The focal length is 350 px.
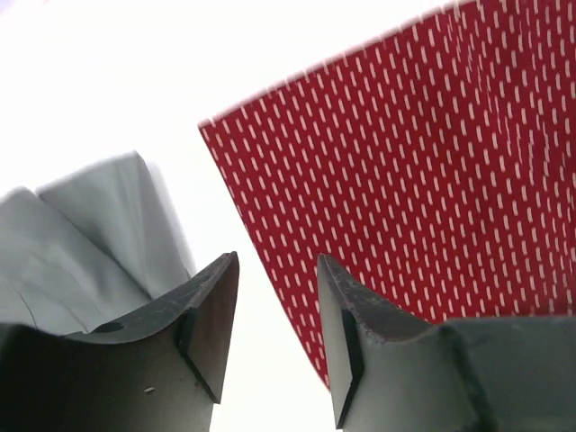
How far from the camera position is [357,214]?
0.286 meters

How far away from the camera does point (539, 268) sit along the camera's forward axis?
27.8 cm

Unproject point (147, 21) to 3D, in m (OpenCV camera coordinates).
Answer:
(-0.126, -0.175, 0.306)

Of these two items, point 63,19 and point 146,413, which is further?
point 63,19

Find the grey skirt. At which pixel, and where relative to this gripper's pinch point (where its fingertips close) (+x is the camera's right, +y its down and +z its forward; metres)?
(99, 243), offset (-0.153, 0.002, 0.141)

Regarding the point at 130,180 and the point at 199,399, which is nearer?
the point at 199,399

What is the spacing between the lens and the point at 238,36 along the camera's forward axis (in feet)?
0.983

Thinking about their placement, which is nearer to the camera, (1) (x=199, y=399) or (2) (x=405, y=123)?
(1) (x=199, y=399)

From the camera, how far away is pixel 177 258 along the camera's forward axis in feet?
0.997

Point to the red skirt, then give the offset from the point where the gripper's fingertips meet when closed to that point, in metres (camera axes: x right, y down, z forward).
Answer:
[405,180], offset (0.098, -0.049, 0.131)

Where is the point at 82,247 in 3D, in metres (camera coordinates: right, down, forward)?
(-0.165, 0.021, 0.276)

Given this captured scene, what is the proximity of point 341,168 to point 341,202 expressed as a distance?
0.027m

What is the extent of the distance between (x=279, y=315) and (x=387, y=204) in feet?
0.442

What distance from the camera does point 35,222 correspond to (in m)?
0.262

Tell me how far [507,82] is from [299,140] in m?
0.163

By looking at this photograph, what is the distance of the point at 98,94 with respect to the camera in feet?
1.033

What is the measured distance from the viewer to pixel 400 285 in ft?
0.948

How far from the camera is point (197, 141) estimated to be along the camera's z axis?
31.0 cm

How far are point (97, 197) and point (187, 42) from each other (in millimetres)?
153
